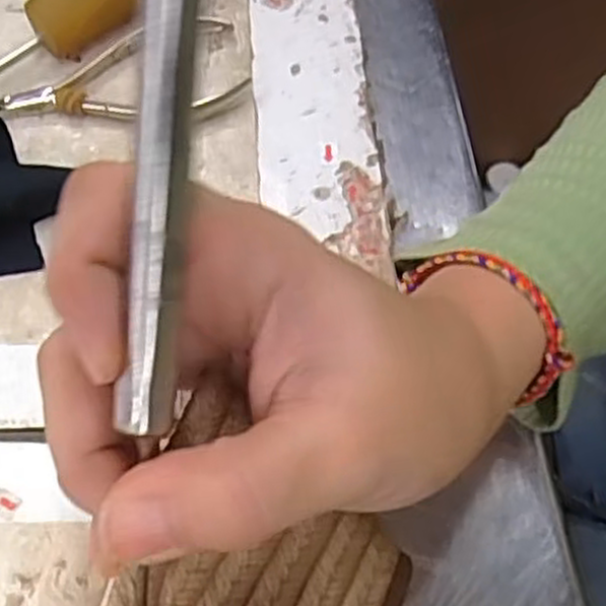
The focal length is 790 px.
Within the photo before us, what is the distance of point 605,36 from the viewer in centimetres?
101.7

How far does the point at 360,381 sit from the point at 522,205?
106mm

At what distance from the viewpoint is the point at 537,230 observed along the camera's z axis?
234 millimetres

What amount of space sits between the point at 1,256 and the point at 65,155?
4.9cm

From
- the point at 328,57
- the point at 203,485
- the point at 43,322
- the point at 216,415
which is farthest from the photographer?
the point at 328,57

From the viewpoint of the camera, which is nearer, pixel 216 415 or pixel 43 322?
pixel 216 415

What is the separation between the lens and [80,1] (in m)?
0.297

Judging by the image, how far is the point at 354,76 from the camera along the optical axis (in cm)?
31.4

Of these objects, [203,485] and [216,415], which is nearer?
[203,485]

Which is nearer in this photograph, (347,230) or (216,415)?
(216,415)

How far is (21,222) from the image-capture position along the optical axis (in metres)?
0.265

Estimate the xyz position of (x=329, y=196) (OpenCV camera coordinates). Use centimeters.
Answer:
(0.9, -3.9, 28.7)

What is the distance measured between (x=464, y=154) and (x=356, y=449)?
0.183m

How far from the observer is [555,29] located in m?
0.980

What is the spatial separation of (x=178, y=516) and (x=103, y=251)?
0.053 metres

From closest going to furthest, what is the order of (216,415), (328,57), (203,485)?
(203,485), (216,415), (328,57)

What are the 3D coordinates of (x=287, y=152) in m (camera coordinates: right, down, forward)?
(-0.006, -0.057, 0.295)

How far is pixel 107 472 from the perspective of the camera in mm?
165

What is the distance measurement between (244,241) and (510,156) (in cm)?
106.2

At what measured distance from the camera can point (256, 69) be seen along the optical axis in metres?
0.309

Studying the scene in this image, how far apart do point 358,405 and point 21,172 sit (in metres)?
0.163

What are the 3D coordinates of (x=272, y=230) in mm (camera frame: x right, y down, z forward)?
(-7, -16, 170)

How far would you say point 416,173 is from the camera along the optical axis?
0.312 m
